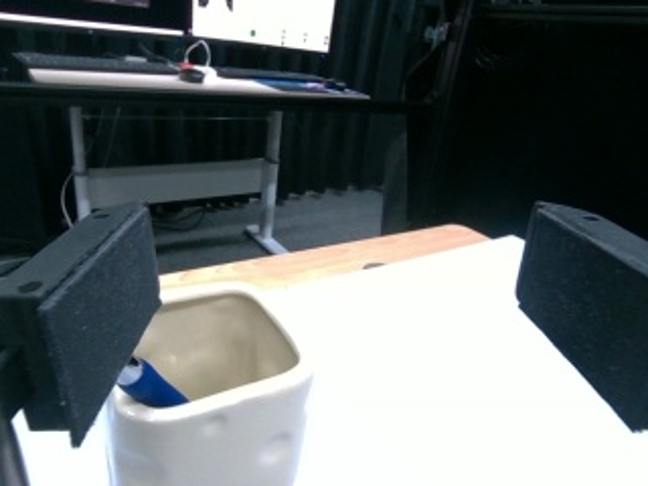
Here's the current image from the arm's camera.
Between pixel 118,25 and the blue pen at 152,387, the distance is 4.9 ft.
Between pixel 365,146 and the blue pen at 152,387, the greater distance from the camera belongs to pixel 365,146.
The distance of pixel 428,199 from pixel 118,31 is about 3.7 ft.
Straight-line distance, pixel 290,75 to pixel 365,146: 3.8 ft.
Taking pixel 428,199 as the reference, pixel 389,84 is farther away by 3.4 ft.
